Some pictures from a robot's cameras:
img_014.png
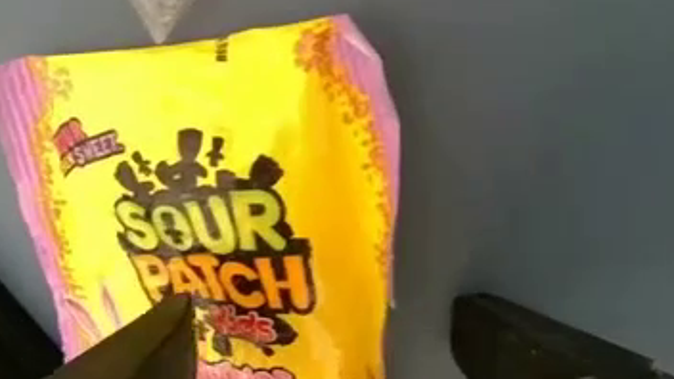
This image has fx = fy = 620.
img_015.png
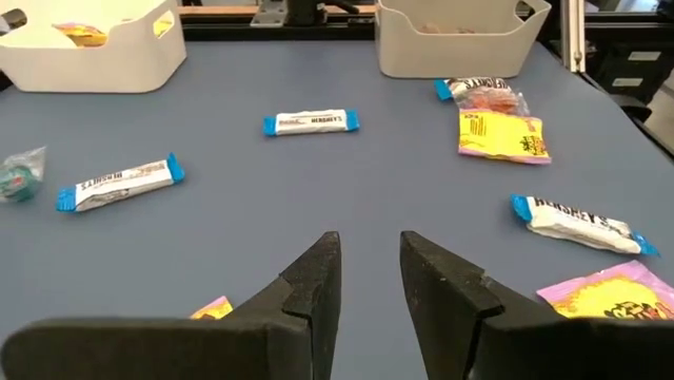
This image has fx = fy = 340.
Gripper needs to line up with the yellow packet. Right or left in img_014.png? left
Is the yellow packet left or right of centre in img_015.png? right
